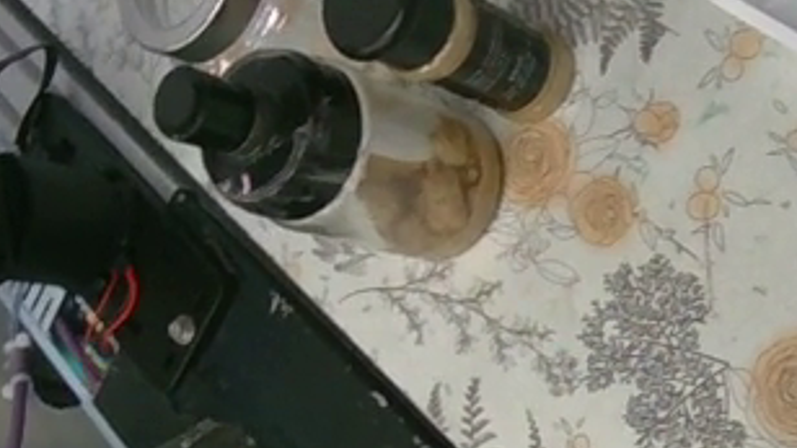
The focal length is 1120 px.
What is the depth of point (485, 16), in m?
0.40
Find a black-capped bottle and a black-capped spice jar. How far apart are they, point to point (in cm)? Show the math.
Black-capped bottle: at (342, 156), depth: about 38.4 cm
Black-capped spice jar: at (410, 22), depth: about 36.5 cm
Offset across the image: about 4.9 cm
Depth offset = 38.4 - 36.5 = 1.9 cm
Distance = sqrt(offset across the image^2 + depth offset^2) = sqrt(4.9^2 + 1.9^2) = 5.3 cm
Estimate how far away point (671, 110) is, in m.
0.42
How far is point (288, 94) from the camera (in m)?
0.38
